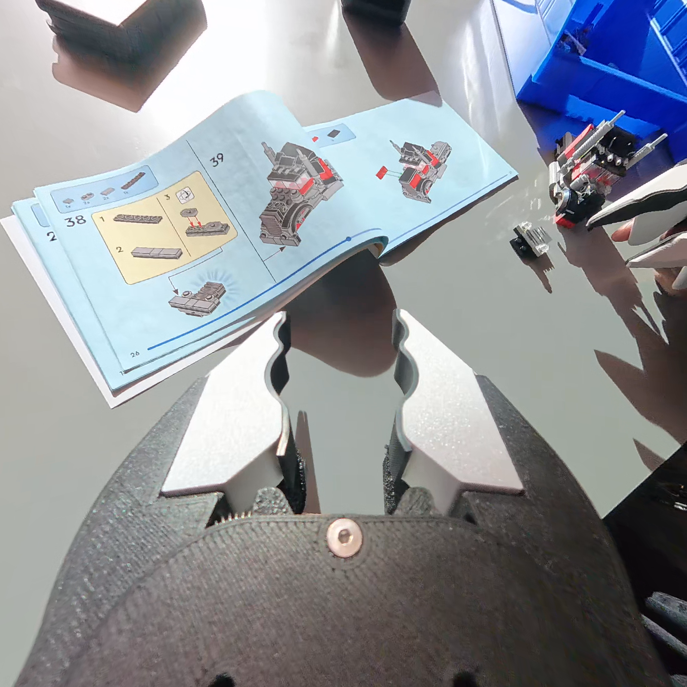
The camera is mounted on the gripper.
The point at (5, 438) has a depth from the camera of 12.6 cm.
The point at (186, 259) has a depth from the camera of 17.2 cm.
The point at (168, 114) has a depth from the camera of 20.9 cm.
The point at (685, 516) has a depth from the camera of 20.4 cm.
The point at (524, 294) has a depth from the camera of 23.0 cm.
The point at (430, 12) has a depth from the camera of 36.0 cm.
